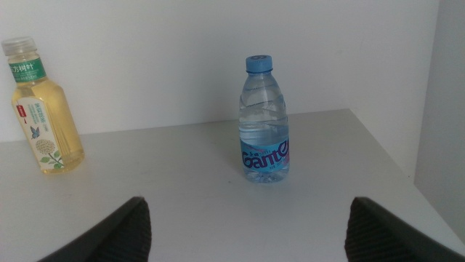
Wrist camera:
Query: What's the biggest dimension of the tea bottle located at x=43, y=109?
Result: 0.207 m
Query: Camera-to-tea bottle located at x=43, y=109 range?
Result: 0.479 m
